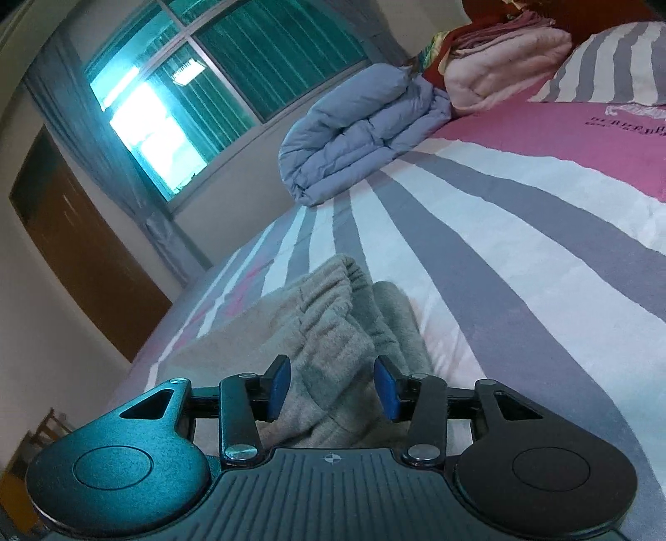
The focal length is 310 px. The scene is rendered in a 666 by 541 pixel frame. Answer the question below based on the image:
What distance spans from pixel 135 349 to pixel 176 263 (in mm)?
973

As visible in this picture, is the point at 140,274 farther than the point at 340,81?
Yes

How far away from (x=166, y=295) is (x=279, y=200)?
39.65 inches

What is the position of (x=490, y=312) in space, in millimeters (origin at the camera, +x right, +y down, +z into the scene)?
(101, 17, 182)

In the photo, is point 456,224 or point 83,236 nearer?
point 456,224

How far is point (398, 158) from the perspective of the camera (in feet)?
2.38

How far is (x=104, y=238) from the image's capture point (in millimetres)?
1656

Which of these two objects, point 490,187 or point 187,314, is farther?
point 187,314

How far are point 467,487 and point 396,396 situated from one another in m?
0.05

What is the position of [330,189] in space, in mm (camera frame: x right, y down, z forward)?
(-7, -260, 804)

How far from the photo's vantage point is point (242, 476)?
4.8 cm

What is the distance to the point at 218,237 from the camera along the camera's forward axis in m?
1.74

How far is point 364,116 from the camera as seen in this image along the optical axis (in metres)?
0.75

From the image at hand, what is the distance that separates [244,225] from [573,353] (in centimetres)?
175.8

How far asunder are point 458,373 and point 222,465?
0.479ft

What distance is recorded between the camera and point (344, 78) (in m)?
1.42

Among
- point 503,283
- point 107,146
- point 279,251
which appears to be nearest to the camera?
point 503,283

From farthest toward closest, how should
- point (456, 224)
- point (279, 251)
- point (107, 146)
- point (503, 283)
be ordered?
point (107, 146) > point (279, 251) > point (456, 224) > point (503, 283)

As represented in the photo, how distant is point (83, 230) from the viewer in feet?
5.29

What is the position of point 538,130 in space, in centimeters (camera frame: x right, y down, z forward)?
(31.0, -23.6, 35.0)

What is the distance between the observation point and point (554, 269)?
0.17 metres

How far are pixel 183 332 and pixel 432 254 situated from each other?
2.104 feet

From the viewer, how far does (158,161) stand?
1.61 m
